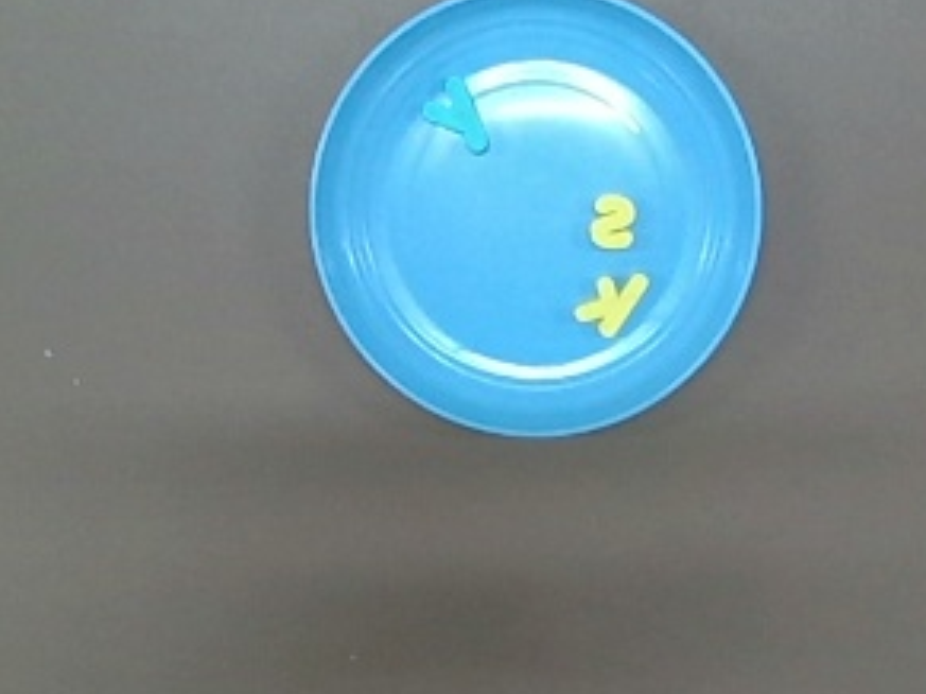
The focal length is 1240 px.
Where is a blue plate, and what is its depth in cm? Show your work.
Pixel: (536, 170)
Endpoints: (313, 210), (758, 210)
Size in the image = 758 - 313 = 445 px
True size ≈ 19.5 cm
Distance from the camera = focal length * true size / size in the image = 1240 * 19.5 / 445 = 54.3 cm
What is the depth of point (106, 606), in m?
0.589
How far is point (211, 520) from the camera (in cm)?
58.3
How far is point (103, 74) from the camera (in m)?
0.545
